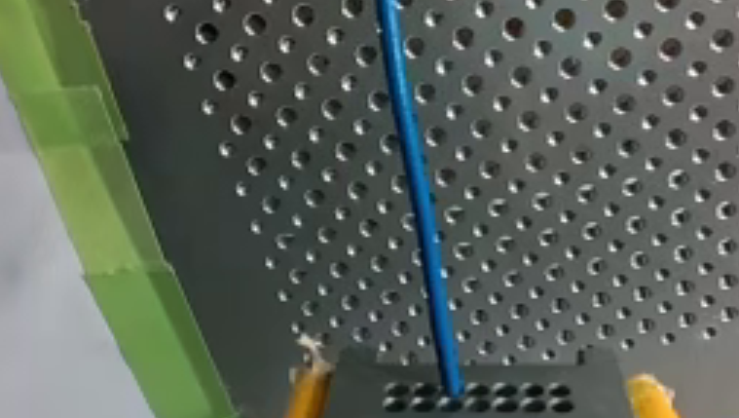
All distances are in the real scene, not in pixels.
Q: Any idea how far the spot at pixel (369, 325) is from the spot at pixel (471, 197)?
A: Roughly 89 millimeters.
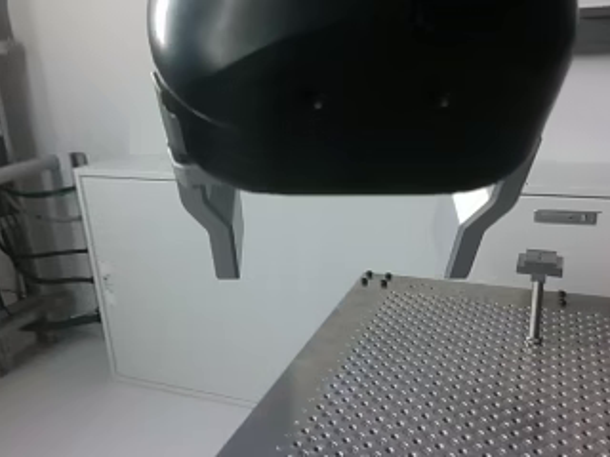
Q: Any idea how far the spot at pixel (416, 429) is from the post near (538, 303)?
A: Roughly 232 millimeters.
